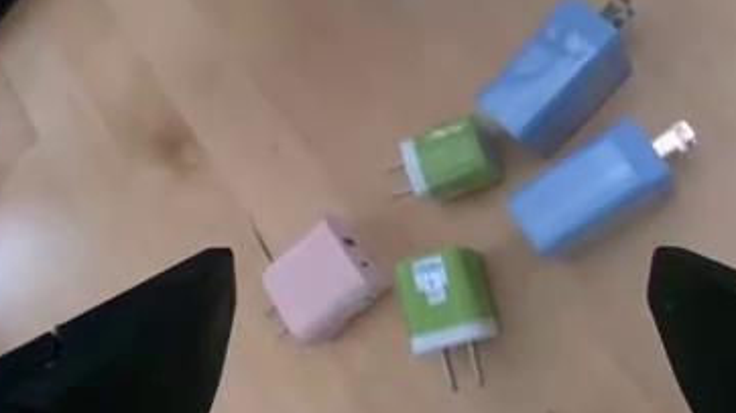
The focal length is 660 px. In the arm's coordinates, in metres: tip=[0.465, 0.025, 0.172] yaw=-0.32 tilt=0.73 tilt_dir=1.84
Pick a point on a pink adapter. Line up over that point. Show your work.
Pink adapter: pixel (326, 279)
Where the gripper would land: (617, 299)
Gap right in the image ~ -0.120 m
Gap up in the image ~ 0.010 m
Image right, in the arm's axes = (cos(yaw), sin(yaw)) = (cos(-0.32), sin(-0.32)) = (0.949, -0.315)
Image up, in the arm's axes = (-sin(yaw), cos(yaw)) = (0.315, 0.949)
Move = gap right * image right + gap up * image up = -0.120 * (0.949, -0.315) + 0.010 * (0.315, 0.949) = (-0.111, 0.047) m
Goal = tip + move = (0.465, 0.025) + (-0.111, 0.047) = (0.354, 0.072) m
Length of the move = sqrt((-0.111)**2 + 0.047**2) = 0.121 m
Already lined up (within 0.02 m)? 0.121 >= 0.02, so no
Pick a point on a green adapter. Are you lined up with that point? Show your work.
Green adapter: pixel (444, 291)
Where the gripper would land: (617, 299)
Gap right in the image ~ -0.062 m
Gap up in the image ~ 0.003 m
Image right, in the arm's axes = (cos(yaw), sin(yaw)) = (cos(-0.32), sin(-0.32)) = (0.949, -0.315)
Image up, in the arm's axes = (-sin(yaw), cos(yaw)) = (0.315, 0.949)
Move = gap right * image right + gap up * image up = -0.062 * (0.949, -0.315) + 0.003 * (0.315, 0.949) = (-0.058, 0.022) m
Goal = tip + move = (0.465, 0.025) + (-0.058, 0.022) = (0.407, 0.047) m
Length of the move = sqrt((-0.058)**2 + 0.022**2) = 0.062 m
Lined up (within 0.02 m)? 0.062 >= 0.02, so no
